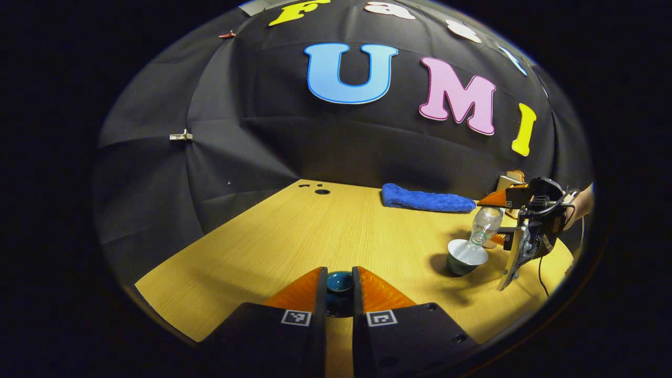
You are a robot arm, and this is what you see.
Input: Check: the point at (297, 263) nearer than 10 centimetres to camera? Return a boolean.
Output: False
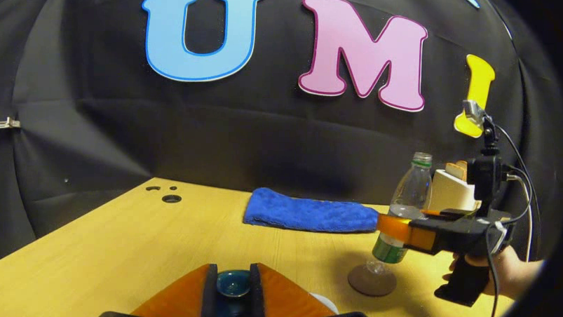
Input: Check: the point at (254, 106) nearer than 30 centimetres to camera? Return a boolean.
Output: False
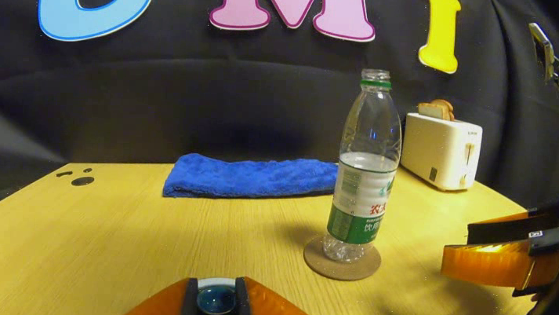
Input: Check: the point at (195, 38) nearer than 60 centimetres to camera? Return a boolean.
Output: True
